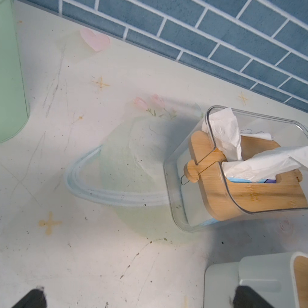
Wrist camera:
> Along the gripper's pointing direction, would the box at 221,295 lie beyond a 0.2 metres advance? Reply YES or NO.
NO.
> how far to strafe and how far to raise or lower to aim at the box at 221,295
0.092 metres to the right; 0.130 metres down.
